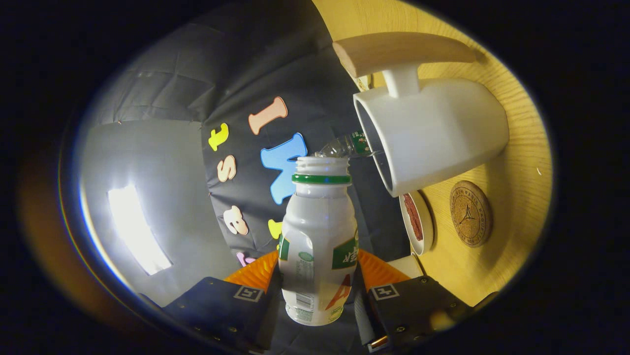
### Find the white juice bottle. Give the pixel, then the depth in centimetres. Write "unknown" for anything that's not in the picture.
x=317, y=246, 8.7 centimetres

